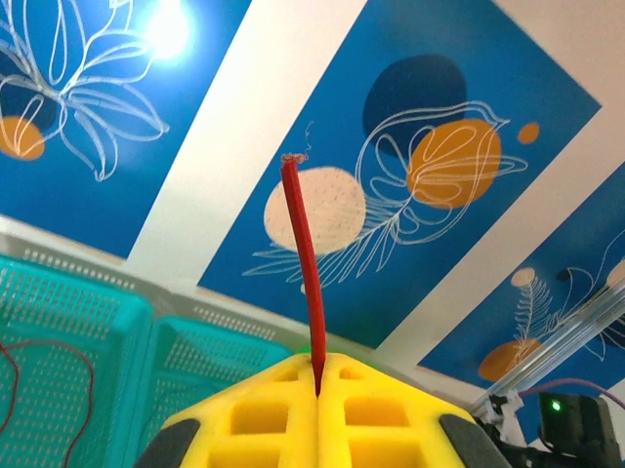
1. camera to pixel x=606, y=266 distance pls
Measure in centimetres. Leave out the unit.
80.5
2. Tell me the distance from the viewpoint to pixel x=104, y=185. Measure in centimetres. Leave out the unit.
56.7
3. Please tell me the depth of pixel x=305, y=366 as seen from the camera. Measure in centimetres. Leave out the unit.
8.4
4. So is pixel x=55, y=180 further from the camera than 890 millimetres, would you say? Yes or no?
No
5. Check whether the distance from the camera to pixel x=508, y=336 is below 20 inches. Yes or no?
No
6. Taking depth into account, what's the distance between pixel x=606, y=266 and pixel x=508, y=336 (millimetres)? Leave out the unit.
253
